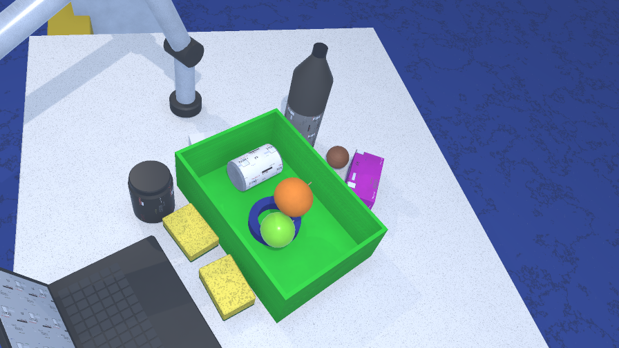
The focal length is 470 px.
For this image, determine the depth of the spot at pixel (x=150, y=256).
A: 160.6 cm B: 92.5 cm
B
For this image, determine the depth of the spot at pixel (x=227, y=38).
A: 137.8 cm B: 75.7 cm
A
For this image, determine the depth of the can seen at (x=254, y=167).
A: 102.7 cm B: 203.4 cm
A
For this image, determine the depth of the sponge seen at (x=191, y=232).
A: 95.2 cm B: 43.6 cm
A
